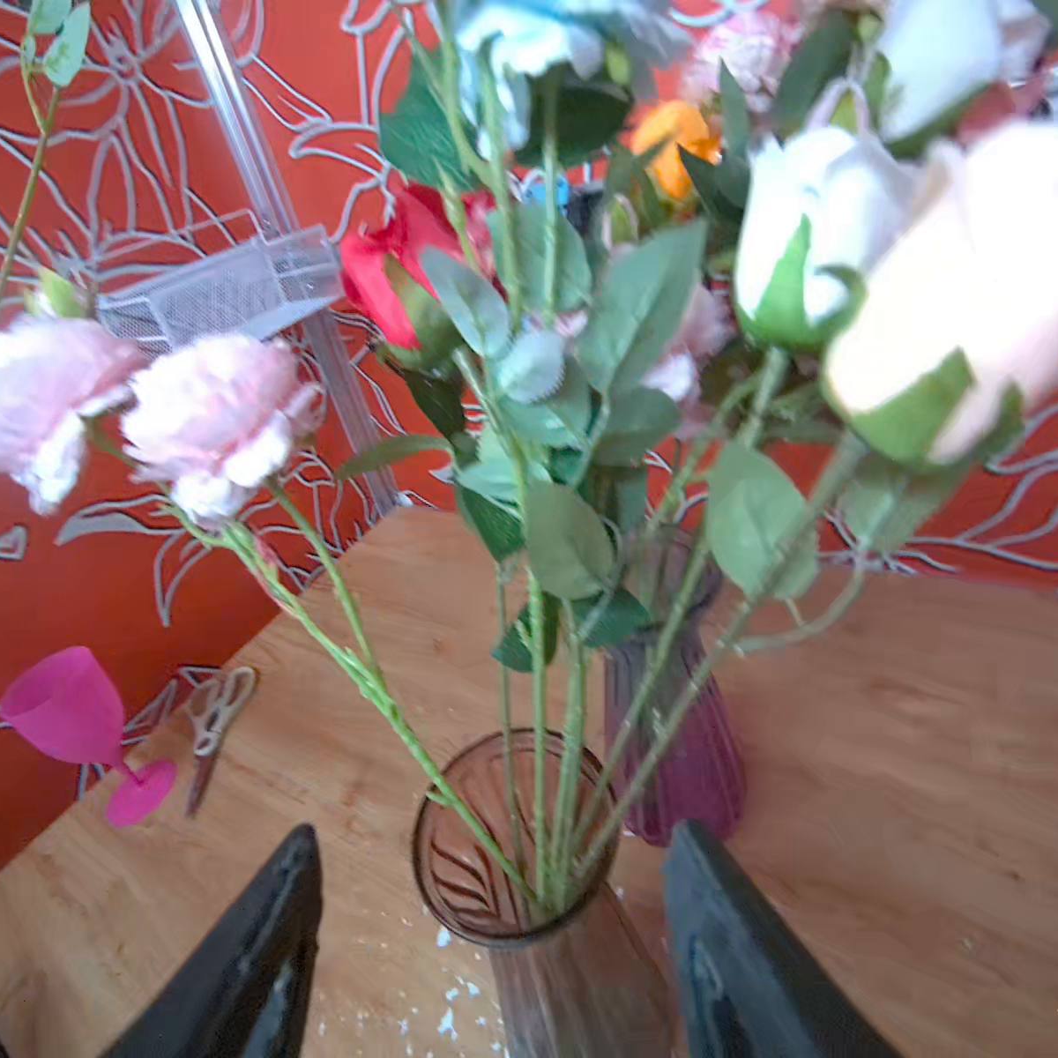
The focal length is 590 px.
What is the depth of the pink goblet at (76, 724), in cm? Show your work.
Physical span ≈ 18.7 cm
Endpoints: (33, 666), (145, 817)
Span in pixels = sqrt((145 - 33)^2 + (817 - 666)^2) = 188 px
Distance from the camera = focal length * physical span / span in pixels = 590 * 18.7 / 188 = 58.7 cm
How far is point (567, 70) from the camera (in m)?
0.169
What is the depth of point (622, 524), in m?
0.249
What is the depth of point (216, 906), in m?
0.522
